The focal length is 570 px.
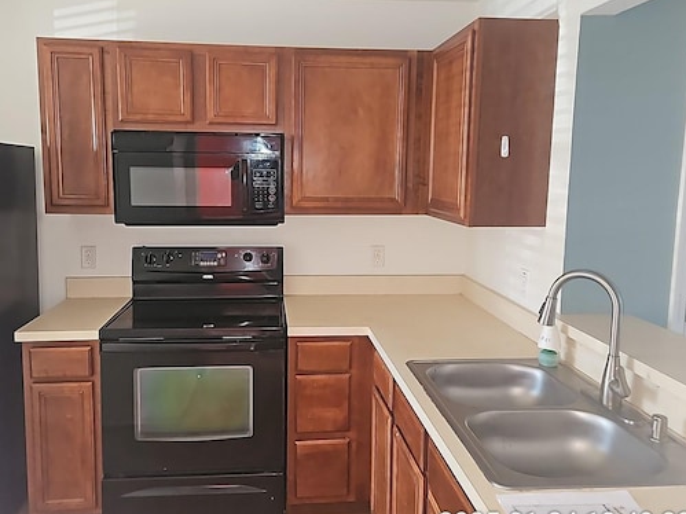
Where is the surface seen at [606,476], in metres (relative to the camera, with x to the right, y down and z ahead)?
(0.63, 0.52, 1.42)

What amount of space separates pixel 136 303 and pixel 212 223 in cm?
57

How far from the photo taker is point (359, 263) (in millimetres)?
2951

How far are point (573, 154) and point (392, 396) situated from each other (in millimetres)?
1033

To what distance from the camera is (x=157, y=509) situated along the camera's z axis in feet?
7.63

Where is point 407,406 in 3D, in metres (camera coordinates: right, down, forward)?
(0.20, 0.47, 1.85)

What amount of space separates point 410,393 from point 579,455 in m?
0.47

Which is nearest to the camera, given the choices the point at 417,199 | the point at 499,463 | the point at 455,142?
the point at 499,463

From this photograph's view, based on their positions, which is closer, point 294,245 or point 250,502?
point 250,502

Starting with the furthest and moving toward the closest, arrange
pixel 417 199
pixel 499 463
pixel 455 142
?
pixel 417 199, pixel 455 142, pixel 499 463

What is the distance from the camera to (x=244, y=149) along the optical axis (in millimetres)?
2415

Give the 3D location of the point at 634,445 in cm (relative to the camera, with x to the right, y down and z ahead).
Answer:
(71, 46, 146)

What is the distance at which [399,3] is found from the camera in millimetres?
2772

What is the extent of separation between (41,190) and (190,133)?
2.84 feet

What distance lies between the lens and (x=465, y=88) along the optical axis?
2.10 metres

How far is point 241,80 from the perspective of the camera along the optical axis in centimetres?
244

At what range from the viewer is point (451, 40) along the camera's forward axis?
2261mm

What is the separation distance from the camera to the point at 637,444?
1.45m

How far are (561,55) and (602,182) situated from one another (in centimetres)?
46

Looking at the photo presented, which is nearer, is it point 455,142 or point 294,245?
point 455,142

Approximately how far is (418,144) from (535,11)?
2.34 feet

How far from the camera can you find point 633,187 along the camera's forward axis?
6.50ft

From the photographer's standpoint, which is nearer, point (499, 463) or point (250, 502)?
point (499, 463)
